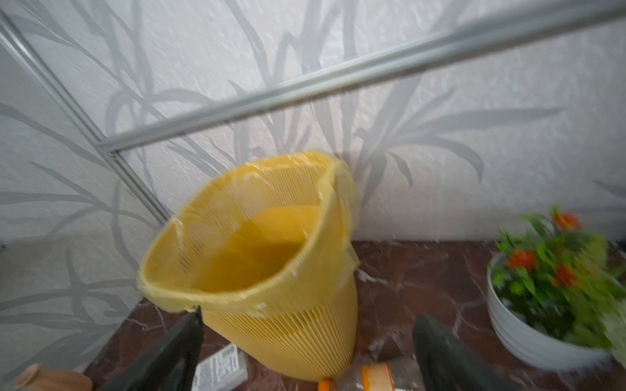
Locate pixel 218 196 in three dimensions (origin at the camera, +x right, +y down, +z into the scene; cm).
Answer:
(-15.9, -0.2, 40.6)

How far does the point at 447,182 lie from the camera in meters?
0.457

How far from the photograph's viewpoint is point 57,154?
0.594m

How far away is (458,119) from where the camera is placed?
383 mm

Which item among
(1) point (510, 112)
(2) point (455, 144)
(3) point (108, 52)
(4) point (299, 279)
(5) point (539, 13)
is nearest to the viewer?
(4) point (299, 279)

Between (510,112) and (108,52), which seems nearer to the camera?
(510,112)

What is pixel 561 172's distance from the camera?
0.384 metres

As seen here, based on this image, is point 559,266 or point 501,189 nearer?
point 559,266

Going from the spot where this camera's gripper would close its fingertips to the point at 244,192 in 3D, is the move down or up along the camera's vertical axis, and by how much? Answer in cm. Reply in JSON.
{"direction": "up", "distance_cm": 6.0}

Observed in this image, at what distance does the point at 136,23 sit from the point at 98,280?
26.09 inches

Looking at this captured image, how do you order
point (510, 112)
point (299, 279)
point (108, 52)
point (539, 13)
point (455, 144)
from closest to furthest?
point (299, 279)
point (539, 13)
point (510, 112)
point (455, 144)
point (108, 52)

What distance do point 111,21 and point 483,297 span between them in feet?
2.895

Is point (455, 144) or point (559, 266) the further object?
point (455, 144)

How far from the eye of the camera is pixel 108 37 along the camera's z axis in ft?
1.551

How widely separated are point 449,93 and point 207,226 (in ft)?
1.502

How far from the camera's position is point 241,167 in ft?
1.365

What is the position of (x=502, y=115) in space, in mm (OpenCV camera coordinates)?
(325, -127, 361)

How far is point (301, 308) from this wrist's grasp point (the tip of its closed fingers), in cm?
15.4

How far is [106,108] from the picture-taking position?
59.6cm

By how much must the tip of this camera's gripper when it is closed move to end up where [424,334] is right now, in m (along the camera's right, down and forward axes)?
(0.047, -0.001, -0.010)

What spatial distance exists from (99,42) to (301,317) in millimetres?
676

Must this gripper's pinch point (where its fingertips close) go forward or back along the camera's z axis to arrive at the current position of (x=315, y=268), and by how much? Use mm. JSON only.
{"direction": "forward", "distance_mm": 137}

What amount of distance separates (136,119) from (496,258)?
833 millimetres

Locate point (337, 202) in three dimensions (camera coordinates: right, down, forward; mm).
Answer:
(42, 6, 278)

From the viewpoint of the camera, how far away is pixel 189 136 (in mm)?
576

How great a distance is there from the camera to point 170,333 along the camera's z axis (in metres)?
0.080

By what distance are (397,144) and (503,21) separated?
20.6 centimetres
